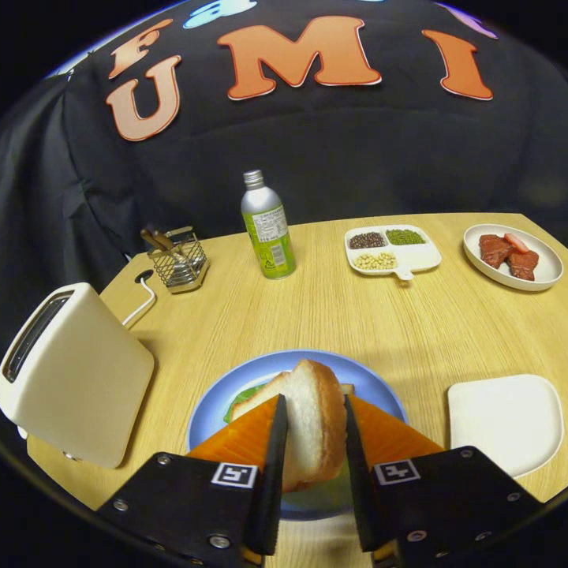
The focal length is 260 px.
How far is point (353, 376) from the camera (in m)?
0.249
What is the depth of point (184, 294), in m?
0.445
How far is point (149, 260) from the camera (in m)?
0.595
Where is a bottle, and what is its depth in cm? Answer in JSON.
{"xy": [263, 215], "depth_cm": 35.8}
